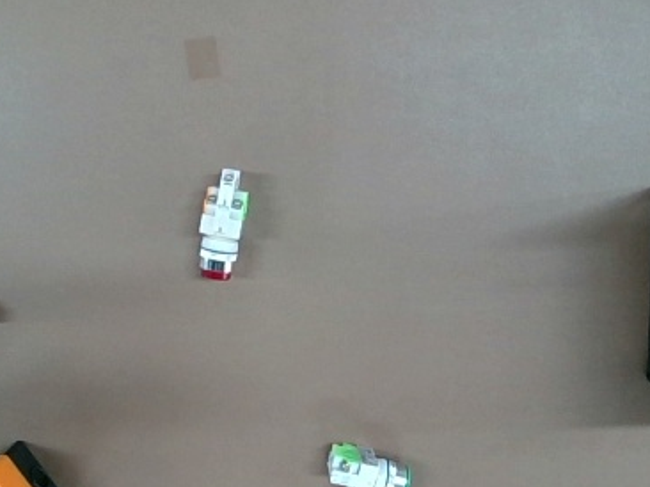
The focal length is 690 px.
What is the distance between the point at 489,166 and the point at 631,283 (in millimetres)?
146

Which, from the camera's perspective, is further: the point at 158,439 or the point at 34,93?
the point at 158,439

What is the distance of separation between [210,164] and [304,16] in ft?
0.425

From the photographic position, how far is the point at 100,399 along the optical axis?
549 mm

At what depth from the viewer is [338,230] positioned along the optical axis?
1.776ft

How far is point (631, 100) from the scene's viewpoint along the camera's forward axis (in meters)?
0.540

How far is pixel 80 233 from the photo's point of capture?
20.96 inches

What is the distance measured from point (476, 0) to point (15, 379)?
18.39 inches

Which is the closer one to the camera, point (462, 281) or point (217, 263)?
point (217, 263)

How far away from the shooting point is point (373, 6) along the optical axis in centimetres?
52.3

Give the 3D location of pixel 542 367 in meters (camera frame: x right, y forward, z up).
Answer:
(0.173, 0.562, -0.099)

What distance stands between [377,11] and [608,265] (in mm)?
264

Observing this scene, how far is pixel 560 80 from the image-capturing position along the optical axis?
536 millimetres

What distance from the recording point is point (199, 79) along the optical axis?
52.3cm

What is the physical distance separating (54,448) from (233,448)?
0.152 m

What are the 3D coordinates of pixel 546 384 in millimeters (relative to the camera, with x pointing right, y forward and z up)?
(177, 563, -114)

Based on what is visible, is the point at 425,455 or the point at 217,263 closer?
the point at 217,263

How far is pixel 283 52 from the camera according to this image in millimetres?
524

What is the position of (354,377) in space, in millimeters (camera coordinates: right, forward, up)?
(23, 556, -109)

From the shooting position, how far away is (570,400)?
1.857 ft

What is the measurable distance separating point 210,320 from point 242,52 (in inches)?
8.21
